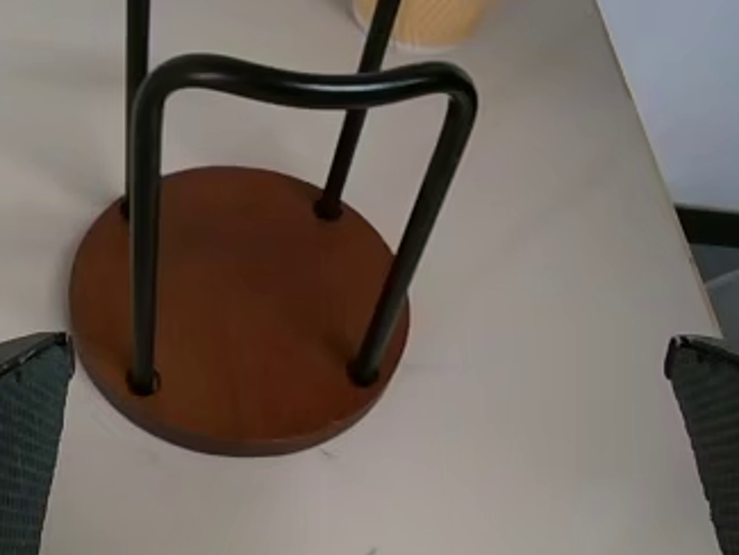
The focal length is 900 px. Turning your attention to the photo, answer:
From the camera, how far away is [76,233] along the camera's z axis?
280mm

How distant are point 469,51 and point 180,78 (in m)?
0.24

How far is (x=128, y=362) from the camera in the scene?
0.25 m

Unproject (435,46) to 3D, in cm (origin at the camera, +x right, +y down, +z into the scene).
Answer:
(2.6, -9.4, 37.2)

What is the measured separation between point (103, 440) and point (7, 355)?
6.59 inches

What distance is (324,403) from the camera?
0.843ft

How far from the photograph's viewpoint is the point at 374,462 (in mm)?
259

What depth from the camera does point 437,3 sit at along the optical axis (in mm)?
350

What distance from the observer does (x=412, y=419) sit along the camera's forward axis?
270 millimetres

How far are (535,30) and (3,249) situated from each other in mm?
246

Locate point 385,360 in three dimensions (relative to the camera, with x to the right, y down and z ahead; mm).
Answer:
(4, 25, 269)

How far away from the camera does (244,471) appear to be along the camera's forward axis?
248 millimetres

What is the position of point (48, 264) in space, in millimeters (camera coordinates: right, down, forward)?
(-100, -4, 271)

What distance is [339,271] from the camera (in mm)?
286

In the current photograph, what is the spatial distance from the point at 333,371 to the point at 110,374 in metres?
0.06

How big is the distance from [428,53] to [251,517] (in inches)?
8.44

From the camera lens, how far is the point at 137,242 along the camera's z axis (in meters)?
0.19
